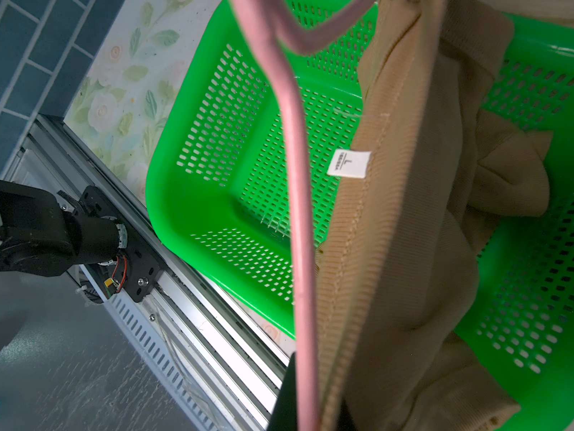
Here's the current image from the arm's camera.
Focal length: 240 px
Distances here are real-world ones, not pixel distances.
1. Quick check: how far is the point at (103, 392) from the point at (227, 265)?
342 mm.
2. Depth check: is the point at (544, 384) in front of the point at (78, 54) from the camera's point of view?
Yes.
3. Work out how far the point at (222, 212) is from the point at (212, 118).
103 mm.
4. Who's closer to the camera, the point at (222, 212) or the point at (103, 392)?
The point at (222, 212).
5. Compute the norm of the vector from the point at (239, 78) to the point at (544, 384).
355 mm.
